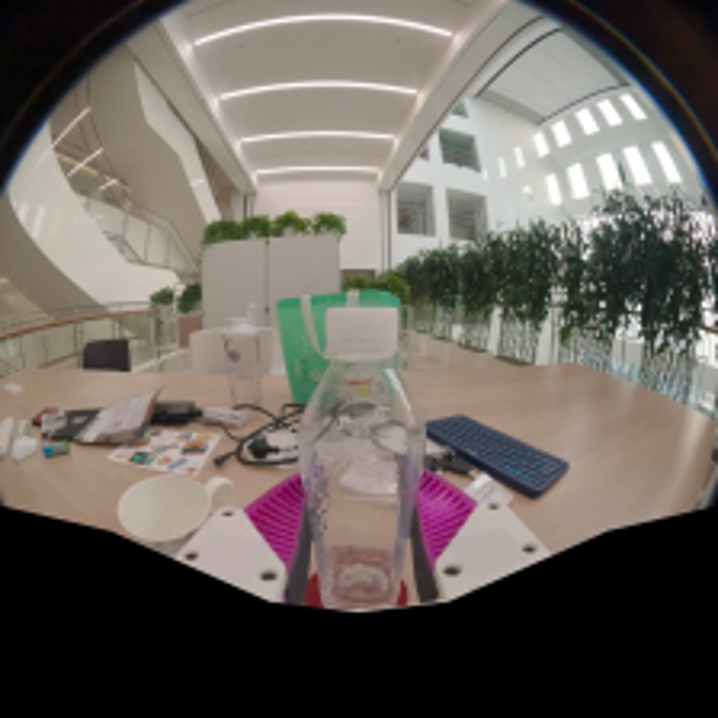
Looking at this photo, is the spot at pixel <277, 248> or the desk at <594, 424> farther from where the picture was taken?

the spot at pixel <277, 248>

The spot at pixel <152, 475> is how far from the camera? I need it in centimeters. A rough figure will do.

30 cm

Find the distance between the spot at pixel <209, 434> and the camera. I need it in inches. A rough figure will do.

19 in

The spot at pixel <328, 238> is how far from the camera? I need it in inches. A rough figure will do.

112 in

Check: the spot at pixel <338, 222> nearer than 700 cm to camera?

yes

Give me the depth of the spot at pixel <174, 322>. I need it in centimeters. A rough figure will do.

293 cm

